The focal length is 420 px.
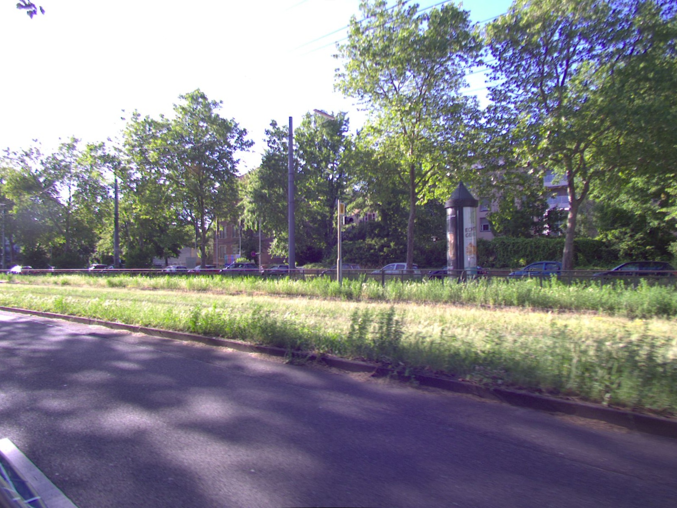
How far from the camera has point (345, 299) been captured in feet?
44.5

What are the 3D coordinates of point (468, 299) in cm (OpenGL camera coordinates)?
(362, -122, -1181)

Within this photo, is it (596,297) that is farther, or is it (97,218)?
(97,218)

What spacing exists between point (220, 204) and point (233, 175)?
124 inches

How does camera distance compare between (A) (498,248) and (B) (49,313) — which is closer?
(B) (49,313)

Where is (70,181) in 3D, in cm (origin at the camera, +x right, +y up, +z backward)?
(-3463, 912, -5407)

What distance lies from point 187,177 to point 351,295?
2958cm

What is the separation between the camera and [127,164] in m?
40.8

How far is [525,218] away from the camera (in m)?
43.4

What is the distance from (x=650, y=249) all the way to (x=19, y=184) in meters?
68.0

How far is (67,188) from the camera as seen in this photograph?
56.2 meters

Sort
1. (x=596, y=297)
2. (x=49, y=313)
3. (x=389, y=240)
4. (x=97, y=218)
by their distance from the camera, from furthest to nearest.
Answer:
(x=97, y=218)
(x=389, y=240)
(x=49, y=313)
(x=596, y=297)

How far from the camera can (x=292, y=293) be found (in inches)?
612

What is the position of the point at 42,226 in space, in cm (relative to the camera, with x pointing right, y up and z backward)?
(-4315, 394, -6108)

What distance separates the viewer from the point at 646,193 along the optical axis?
34.2 meters

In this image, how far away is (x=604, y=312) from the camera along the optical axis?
31.2 feet

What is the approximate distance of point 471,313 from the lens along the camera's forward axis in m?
10.1

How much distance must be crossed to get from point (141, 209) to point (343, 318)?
119 feet

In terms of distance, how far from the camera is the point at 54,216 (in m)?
57.4

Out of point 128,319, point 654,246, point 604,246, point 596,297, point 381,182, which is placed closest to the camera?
point 128,319

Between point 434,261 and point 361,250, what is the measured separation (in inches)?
304

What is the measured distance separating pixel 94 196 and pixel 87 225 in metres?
3.69
